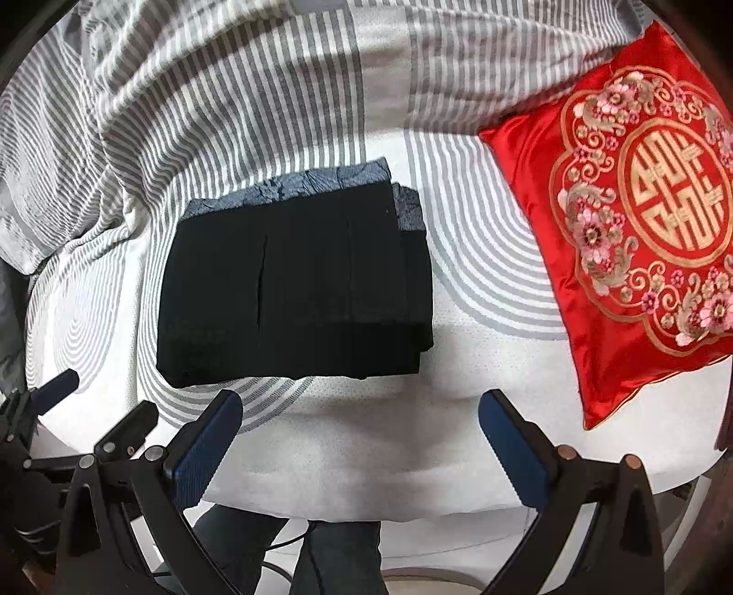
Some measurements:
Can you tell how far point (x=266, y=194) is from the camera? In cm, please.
19.3cm
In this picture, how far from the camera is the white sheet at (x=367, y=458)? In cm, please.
20.0cm
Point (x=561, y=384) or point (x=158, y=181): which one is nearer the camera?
point (x=561, y=384)
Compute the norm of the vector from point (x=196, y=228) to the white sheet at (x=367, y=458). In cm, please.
23.2cm
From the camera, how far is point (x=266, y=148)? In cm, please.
24.0cm
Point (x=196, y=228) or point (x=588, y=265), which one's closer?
point (x=588, y=265)
